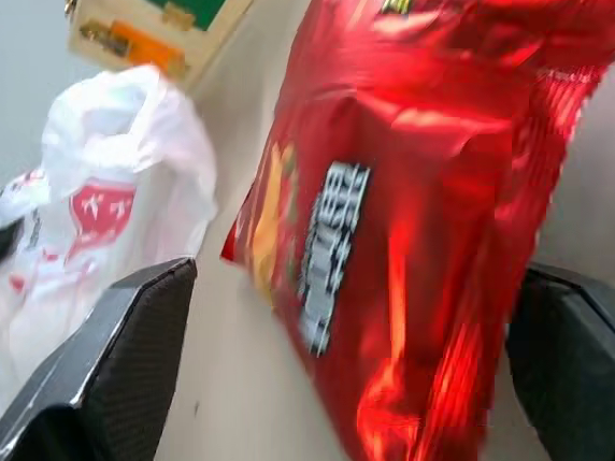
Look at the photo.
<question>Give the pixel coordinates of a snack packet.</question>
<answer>column 413, row 195</answer>
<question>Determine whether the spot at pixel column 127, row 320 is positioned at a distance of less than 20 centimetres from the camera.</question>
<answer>Yes</answer>
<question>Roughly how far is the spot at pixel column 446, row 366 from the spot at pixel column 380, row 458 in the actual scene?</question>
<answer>Approximately 2.4 centimetres</answer>
